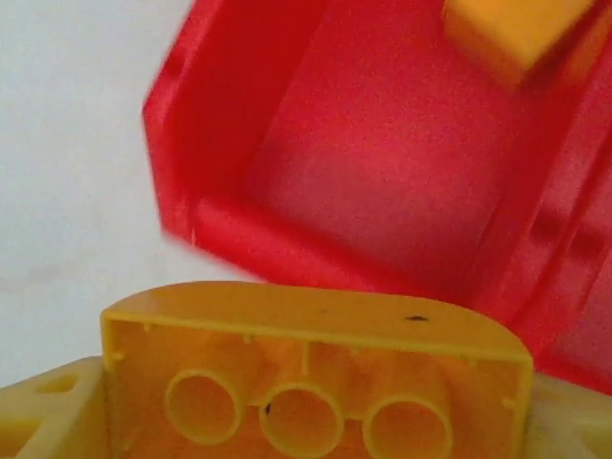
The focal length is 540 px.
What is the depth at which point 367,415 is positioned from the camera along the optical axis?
7.8 centimetres

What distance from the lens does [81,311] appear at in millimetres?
246

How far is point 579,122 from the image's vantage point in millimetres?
133

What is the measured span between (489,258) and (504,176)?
5.3cm

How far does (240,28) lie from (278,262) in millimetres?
79

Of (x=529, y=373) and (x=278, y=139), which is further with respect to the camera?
(x=278, y=139)

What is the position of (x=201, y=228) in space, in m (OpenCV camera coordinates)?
(-0.037, -0.001, 0.192)

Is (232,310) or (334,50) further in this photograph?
(334,50)

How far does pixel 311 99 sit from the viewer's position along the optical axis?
223mm

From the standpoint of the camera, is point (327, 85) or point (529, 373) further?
point (327, 85)

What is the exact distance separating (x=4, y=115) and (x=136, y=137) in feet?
0.24

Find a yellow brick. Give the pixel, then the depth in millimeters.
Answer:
(308,350), 82 millimeters

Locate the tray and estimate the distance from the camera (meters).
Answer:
(217,165), 0.199 meters

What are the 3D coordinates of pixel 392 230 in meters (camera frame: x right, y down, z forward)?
(0.034, 0.000, 0.215)

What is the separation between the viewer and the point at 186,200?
0.19 metres

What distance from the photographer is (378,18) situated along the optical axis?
21.9 centimetres

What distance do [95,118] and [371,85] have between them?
130mm

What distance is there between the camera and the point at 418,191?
0.21 m

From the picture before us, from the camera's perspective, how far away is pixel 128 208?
24.4 centimetres
